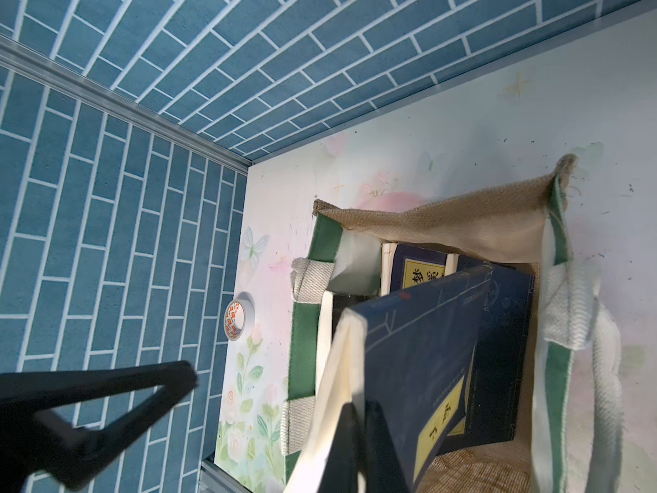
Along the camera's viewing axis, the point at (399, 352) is 0.105 m out.
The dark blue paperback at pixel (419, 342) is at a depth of 0.117 m.
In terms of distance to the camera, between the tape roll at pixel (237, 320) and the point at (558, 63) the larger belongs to the tape roll at pixel (237, 320).
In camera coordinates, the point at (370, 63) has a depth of 0.456 m.
